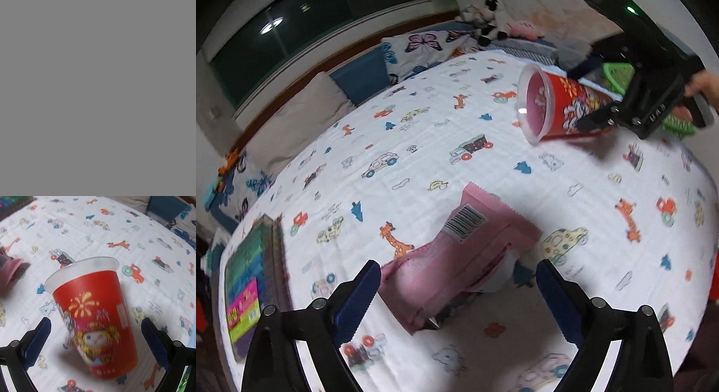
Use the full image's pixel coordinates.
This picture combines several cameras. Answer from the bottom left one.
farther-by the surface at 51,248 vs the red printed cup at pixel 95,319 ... 108 millimeters
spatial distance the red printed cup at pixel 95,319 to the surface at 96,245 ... 171 millimeters
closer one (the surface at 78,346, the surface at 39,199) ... The surface at 78,346
